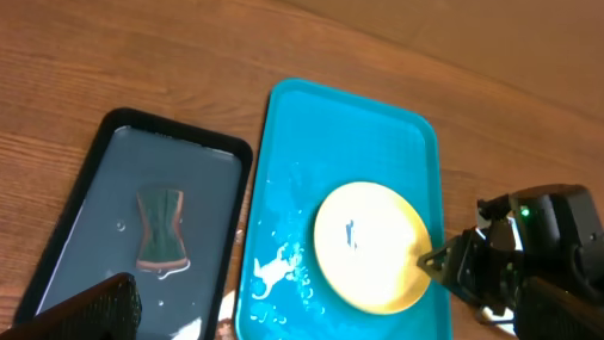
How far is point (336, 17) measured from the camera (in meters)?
0.723

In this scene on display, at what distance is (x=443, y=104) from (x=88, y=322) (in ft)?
2.439

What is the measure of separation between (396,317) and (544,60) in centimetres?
60.6

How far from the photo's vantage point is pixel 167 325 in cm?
44.6

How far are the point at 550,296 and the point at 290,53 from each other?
2.062 ft

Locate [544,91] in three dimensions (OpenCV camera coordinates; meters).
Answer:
(0.548, -0.178, 0.830)

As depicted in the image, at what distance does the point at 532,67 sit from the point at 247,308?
2.399 ft

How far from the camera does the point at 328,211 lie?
0.554 m

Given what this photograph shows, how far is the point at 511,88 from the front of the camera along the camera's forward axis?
0.824 m

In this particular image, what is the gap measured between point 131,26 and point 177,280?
1.236ft

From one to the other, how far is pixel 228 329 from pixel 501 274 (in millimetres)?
314

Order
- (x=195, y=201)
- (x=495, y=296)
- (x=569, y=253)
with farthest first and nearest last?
(x=195, y=201) > (x=495, y=296) > (x=569, y=253)

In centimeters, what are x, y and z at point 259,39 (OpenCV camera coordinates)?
(-7.1, -21.8, 64.9)

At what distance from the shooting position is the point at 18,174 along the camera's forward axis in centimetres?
46.1

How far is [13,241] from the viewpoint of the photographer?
1.426 ft

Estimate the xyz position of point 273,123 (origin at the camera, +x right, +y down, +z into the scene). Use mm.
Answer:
(-42, -71, 590)

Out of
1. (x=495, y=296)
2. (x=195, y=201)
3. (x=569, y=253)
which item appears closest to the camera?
(x=569, y=253)

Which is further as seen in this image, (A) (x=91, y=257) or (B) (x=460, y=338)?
(B) (x=460, y=338)

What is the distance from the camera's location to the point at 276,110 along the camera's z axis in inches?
23.66

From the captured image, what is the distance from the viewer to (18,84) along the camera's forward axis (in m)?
0.500

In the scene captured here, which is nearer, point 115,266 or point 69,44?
point 115,266

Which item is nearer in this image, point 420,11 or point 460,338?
point 460,338

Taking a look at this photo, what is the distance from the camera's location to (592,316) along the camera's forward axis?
2.71 inches
